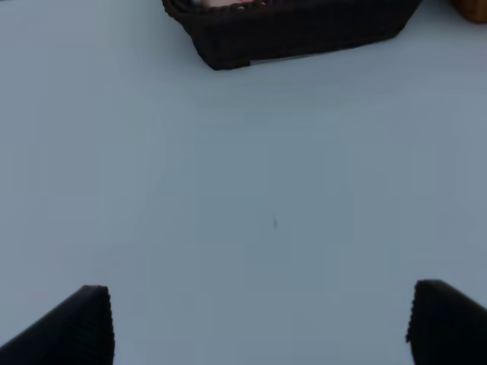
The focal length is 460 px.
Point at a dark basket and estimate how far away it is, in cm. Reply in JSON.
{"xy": [305, 34], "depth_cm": 50.4}
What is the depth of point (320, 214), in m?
0.450
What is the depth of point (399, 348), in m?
0.386
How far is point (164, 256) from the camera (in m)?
0.434
